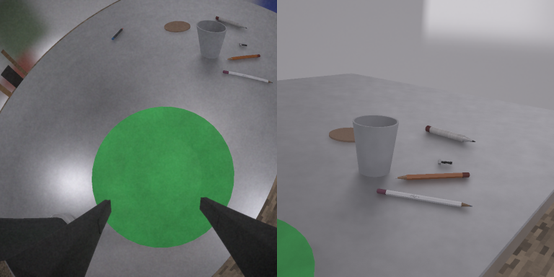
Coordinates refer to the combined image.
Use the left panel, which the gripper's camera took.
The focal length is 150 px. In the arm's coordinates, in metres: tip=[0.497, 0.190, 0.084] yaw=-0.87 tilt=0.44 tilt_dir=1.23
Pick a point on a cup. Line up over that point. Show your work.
Cup: pixel (210, 39)
Spot straight below the gripper: (167, 201)
Offset right in the picture ≈ 0.140 m
Offset up in the picture ≈ 0.338 m
Picture right, in the arm's axes = (cos(yaw), sin(yaw)) = (cos(-0.87), sin(-0.87)) = (0.645, -0.764)
Picture up, in the arm's axes = (-sin(yaw), cos(yaw)) = (0.764, 0.645)
Move = offset right * picture right + offset up * picture up = 0.140 * (0.645, -0.764) + 0.338 * (0.764, 0.645) = (0.349, 0.111) m
Goal = tip + move = (0.497, 0.190) + (0.349, 0.111) = (0.846, 0.301) m
Distance to move = sqrt(0.349^2 + 0.111^2) = 0.366 m
Lined up before moving (within 0.02 m)? 0.366 >= 0.02, so no
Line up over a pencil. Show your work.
Pencil: pixel (246, 76)
Spot straight below the gripper: (167, 201)
Offset right in the picture ≈ 0.225 m
Offset up in the picture ≈ 0.265 m
Picture right, in the arm's axes = (cos(yaw), sin(yaw)) = (cos(-0.87), sin(-0.87)) = (0.645, -0.764)
Picture up, in the arm's axes = (-sin(yaw), cos(yaw)) = (0.764, 0.645)
Move = offset right * picture right + offset up * picture up = 0.225 * (0.645, -0.764) + 0.265 * (0.764, 0.645) = (0.348, -0.001) m
Goal = tip + move = (0.497, 0.190) + (0.348, -0.001) = (0.845, 0.189) m
Distance to move = sqrt(0.348^2 + (-0.001)^2) = 0.348 m
Lined up before moving (within 0.02 m)? 0.348 >= 0.02, so no
